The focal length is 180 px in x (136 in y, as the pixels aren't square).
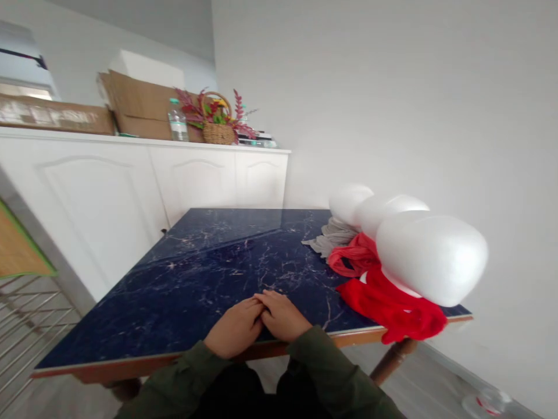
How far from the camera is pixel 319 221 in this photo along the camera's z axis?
91.6 centimetres

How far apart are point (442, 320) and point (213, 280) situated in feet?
1.69

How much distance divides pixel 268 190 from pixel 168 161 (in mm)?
645

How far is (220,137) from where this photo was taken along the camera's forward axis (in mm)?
915

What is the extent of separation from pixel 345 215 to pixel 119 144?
92.1 centimetres

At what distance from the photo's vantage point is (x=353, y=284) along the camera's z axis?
42.6 centimetres

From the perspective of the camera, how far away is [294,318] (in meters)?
0.32

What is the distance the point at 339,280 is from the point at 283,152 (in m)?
1.06

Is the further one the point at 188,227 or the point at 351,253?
the point at 188,227

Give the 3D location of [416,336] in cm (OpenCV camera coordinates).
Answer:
(28.5, 34.7, 35.5)

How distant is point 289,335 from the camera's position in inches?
11.38

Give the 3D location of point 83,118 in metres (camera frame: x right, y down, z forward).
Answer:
(-0.667, -0.409, 0.662)

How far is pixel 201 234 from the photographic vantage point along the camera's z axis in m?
0.70

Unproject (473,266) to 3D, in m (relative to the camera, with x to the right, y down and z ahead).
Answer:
(0.315, 0.122, 0.280)

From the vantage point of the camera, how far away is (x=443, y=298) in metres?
0.30

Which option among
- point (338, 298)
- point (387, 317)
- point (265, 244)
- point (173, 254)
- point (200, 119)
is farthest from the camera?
point (200, 119)

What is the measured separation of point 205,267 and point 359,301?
16.00 inches

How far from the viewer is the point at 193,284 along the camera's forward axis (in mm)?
447

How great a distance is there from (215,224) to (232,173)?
0.45 meters

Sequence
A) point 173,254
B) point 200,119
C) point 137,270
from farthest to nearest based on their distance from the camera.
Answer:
point 200,119 → point 173,254 → point 137,270

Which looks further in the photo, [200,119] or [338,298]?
[200,119]

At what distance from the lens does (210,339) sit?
28.8cm

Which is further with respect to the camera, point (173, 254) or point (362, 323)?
point (173, 254)
